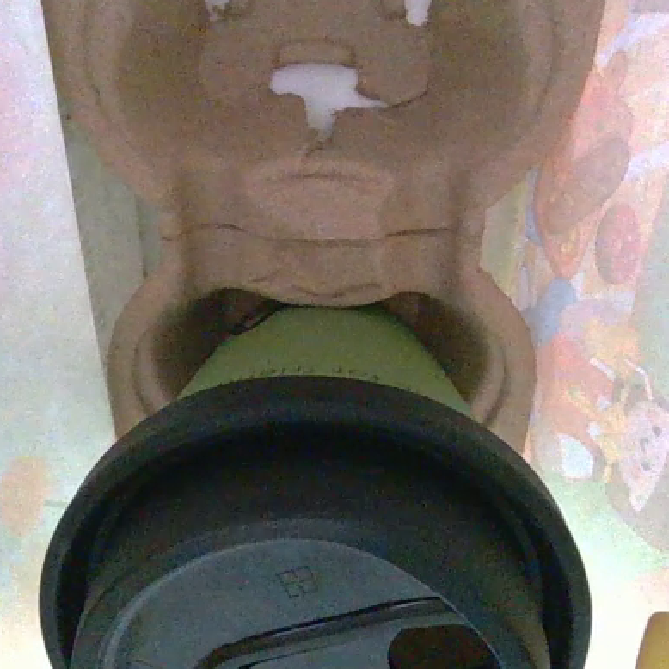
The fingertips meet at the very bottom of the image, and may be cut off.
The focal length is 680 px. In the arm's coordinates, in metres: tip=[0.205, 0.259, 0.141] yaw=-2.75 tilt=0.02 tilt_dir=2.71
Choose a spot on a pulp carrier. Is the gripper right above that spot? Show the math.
Pulp carrier: at (322, 109)
Spot straight below the gripper: (310, 642)
Error right in the picture ≈ 0.005 m
Error up in the picture ≈ 0.060 m
Picture right, in the arm's axes = (cos(yaw), sin(yaw)) = (cos(-2.75), sin(-2.75)) = (-0.924, -0.382)
Picture up, in the arm's axes = (-sin(yaw), cos(yaw)) = (0.382, -0.924)
Move = error right × picture right + error up × picture up = 0.005 × (-0.924, -0.382) + 0.060 × (0.382, -0.924) = (0.018, -0.057) m
New position = tip + move = (0.205, 0.259) + (0.018, -0.057) = (0.223, 0.202) m
Length of the move = √(0.018² + (-0.057)²) = 0.060 m
Lined up (within 0.02 m)? 0.060 ≥ 0.02, so no
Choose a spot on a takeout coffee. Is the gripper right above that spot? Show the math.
Takeout coffee: at (313, 590)
Spot straight below the gripper: (310, 642)
Error right in the picture ≈ 0.000 m
Error up in the picture ≈ 0.011 m
Picture right, in the arm's axes = (cos(yaw), sin(yaw)) = (cos(-2.75), sin(-2.75)) = (-0.924, -0.382)
Picture up, in the arm's axes = (-sin(yaw), cos(yaw)) = (0.382, -0.924)
Move = error right × picture right + error up × picture up = 0.000 × (-0.924, -0.382) + 0.011 × (0.382, -0.924) = (0.004, -0.010) m
New position = tip + move = (0.205, 0.259) + (0.004, -0.010) = (0.209, 0.249) m
Length of the move = √(0.004² + (-0.010)²) = 0.011 m
Lined up (within 0.02 m)? 0.011 < 0.02, so yes
